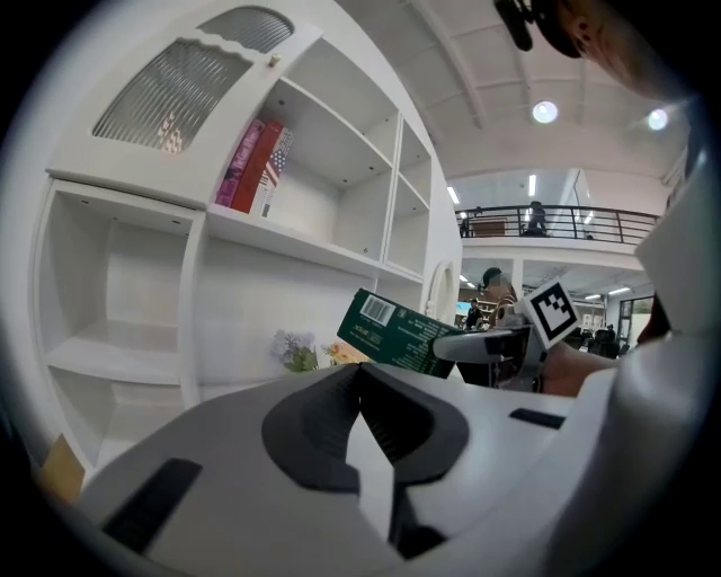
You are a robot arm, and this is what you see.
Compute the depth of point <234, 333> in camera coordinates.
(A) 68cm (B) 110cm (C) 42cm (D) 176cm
(C)
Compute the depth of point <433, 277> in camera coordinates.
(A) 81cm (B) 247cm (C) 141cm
(C)
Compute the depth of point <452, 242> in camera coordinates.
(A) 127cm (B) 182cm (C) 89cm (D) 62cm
(B)
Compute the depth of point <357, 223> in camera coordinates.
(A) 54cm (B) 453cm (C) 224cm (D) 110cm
(A)
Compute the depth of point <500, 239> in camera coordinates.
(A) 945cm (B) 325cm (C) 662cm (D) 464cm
(B)
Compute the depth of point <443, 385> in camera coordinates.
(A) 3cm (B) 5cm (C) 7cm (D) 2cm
(C)
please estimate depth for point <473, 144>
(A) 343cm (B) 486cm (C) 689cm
(A)
